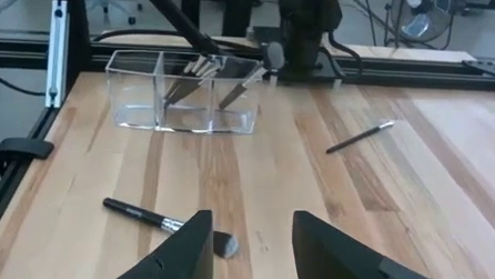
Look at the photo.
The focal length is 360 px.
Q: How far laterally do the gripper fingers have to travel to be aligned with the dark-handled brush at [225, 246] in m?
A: My estimate is 0.005 m to the left.
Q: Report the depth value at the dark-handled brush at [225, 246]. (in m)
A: The depth is 0.316 m.
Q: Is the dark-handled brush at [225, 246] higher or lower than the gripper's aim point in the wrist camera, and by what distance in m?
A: Should be 0.125 m down.
